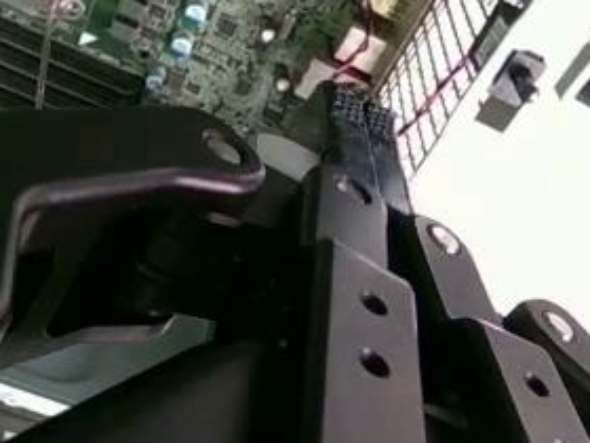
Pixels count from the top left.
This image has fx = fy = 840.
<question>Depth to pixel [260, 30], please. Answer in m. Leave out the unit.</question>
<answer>0.342</answer>
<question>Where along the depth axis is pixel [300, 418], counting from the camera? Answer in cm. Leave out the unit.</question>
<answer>7.8</answer>
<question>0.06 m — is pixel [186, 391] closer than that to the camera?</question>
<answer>no</answer>
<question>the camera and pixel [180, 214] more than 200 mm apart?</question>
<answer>no</answer>
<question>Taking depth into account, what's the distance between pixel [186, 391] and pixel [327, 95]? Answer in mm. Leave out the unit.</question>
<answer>98</answer>
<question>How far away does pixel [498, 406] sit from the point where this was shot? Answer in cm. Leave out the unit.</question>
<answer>9.8</answer>
